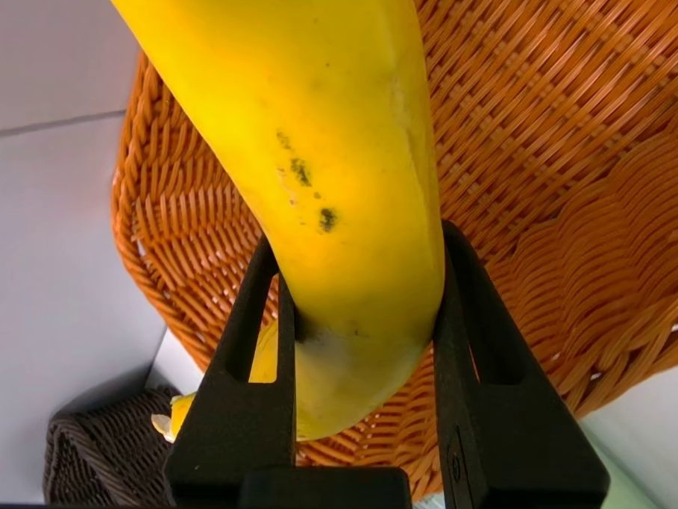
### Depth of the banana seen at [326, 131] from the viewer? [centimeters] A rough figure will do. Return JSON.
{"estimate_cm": 7}

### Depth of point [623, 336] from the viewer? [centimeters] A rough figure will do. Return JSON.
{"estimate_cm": 12}

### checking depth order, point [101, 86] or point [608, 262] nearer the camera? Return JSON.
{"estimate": "point [608, 262]"}

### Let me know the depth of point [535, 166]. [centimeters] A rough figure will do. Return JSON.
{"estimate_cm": 19}

